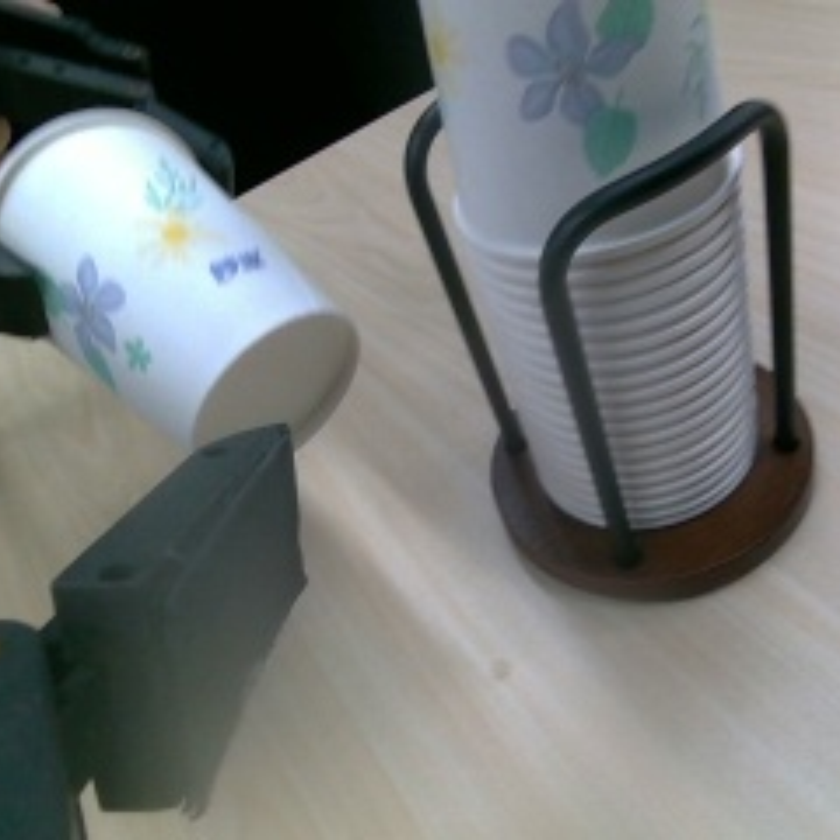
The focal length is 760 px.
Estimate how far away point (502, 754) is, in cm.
20.7
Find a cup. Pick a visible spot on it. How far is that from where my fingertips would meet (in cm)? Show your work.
Where the fingertips would meet: at (576, 463), depth ≈ 11.2 cm
Cup: at (190, 316), depth ≈ 17.4 cm
Forward = object depth - fingertip depth = 17.4 - 11.2 = 6.2 cm
Right of the fingertips ≈ -8.4 cm
Down from the fingertips ≈ -3.0 cm
Total distance = √(forward² + right² + down²) = √(6.2² + (-8.4)² + (-3.0)²) = 10.9 cm
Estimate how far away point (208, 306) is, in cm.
17.5
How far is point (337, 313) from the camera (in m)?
0.194
